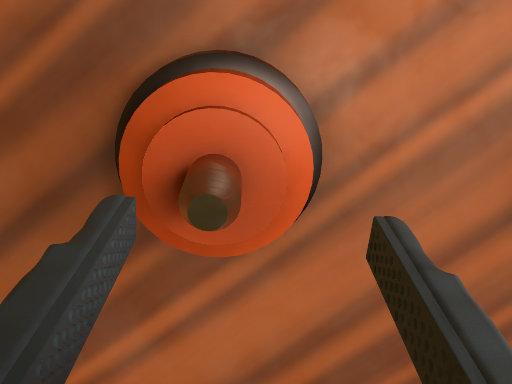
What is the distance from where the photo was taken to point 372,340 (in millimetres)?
318

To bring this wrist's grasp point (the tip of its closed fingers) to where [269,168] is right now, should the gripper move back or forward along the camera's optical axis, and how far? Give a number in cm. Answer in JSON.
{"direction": "forward", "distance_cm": 5.6}

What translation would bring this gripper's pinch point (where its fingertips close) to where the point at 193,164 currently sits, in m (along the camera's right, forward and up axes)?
(-0.027, 0.050, 0.025)

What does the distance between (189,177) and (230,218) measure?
2.4 centimetres

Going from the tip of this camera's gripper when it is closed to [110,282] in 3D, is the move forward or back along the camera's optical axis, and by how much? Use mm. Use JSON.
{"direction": "back", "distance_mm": 33}

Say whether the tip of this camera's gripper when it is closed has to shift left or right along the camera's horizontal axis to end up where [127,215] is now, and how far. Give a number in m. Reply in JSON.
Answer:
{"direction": "left", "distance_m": 0.040}

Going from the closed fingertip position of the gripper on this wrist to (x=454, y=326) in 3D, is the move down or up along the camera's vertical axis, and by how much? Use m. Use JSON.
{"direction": "down", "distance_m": 0.018}

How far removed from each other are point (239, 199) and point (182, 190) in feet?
0.077

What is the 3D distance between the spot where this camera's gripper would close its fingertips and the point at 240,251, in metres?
0.087

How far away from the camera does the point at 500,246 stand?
0.294 m

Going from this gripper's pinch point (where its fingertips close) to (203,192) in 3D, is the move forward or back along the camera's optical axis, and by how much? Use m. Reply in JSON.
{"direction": "forward", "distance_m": 0.022}

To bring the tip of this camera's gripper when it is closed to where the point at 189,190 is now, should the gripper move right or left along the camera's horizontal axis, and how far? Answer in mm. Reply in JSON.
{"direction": "left", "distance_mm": 26}

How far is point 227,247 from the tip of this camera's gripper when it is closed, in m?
0.084

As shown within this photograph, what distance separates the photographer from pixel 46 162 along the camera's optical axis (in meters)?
0.272

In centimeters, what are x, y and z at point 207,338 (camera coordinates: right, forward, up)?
(-3.2, 31.6, -9.6)

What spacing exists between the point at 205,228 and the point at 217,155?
1.61 inches

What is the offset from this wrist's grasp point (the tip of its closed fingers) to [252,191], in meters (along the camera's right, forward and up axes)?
(-0.001, 0.060, 0.013)

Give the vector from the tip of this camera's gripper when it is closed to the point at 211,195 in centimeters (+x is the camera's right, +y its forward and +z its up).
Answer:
(-1.7, 2.0, 1.1)

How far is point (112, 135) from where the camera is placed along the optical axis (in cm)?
26.7

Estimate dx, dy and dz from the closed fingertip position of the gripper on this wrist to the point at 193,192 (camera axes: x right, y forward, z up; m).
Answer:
(-0.024, 0.025, 0.012)
